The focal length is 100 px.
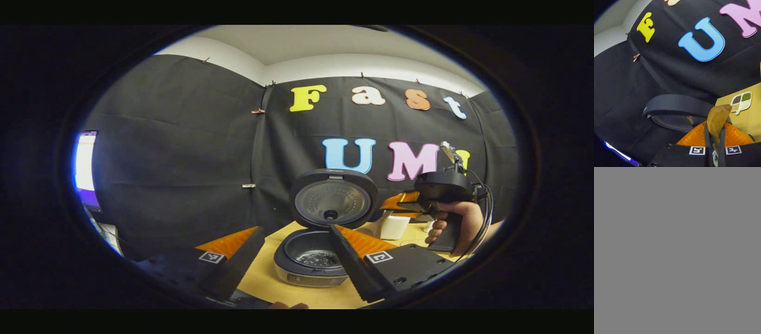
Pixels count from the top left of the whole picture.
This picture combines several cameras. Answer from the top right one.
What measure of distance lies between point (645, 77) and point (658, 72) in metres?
0.208

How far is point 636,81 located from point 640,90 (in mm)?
126

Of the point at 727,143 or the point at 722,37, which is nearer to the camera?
the point at 727,143

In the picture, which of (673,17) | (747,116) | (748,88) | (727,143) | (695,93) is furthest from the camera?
(695,93)

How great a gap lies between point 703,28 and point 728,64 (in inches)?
13.36

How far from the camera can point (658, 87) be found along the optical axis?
96.9 cm

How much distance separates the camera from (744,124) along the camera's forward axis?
32.3 centimetres

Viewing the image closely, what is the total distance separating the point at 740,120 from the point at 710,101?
0.446 metres

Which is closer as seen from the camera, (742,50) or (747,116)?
(747,116)

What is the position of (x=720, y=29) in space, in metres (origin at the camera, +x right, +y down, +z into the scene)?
(0.237, -0.398, 0.456)

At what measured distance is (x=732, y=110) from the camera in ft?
1.531

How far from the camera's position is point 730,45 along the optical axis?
1.566 feet

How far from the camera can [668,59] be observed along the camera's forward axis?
790 millimetres

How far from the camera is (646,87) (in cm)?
103.7

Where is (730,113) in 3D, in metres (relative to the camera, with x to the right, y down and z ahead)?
(0.309, 0.214, 0.478)

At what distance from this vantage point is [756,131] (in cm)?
23.7

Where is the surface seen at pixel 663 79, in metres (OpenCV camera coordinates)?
(-0.140, -0.046, 0.914)

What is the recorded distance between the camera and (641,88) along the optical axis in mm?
1047

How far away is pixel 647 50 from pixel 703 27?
0.583m

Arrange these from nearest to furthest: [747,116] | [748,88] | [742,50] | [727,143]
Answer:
[727,143] → [747,116] → [742,50] → [748,88]

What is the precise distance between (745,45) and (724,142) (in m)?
0.610

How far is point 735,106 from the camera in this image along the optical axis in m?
0.476

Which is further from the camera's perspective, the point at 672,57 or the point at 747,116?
the point at 672,57
